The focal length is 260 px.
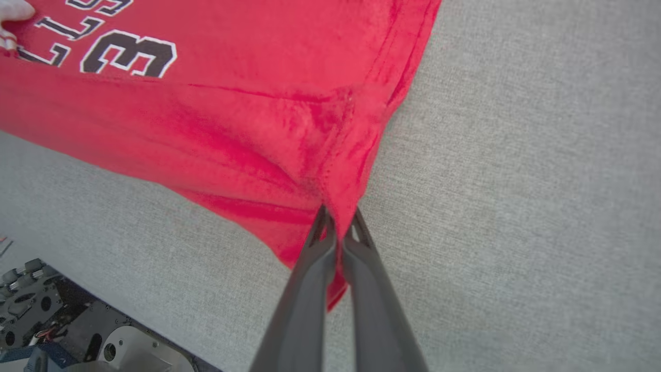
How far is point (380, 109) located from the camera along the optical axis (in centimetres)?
13.2

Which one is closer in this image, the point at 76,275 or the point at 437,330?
the point at 437,330

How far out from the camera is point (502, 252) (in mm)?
141

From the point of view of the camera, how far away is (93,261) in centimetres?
19.2

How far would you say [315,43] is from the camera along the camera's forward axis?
159 millimetres

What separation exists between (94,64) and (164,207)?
0.11 metres

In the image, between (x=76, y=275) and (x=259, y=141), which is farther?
(x=76, y=275)

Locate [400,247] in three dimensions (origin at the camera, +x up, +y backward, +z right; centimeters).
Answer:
(-3.7, -14.9, 4.2)

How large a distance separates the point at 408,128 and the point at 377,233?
0.218 feet

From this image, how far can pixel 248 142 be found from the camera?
0.14 meters

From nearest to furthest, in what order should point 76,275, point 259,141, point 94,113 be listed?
point 259,141, point 94,113, point 76,275

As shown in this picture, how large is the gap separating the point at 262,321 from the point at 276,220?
0.228ft

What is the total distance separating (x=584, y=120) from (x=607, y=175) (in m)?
0.03

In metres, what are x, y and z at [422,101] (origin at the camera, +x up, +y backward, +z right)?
(0.051, -0.155, 0.057)

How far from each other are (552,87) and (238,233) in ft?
0.70

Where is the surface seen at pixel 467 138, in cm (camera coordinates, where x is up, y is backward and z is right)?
(2.7, -14.9, 8.2)

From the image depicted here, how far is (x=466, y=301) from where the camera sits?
14.2 centimetres

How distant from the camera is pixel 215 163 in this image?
152mm

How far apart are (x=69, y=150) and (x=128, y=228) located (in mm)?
69

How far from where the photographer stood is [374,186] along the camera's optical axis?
0.506 feet

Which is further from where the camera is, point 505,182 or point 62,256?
point 62,256

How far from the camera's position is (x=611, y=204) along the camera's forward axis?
0.14 m

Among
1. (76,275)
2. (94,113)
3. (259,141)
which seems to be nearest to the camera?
(259,141)
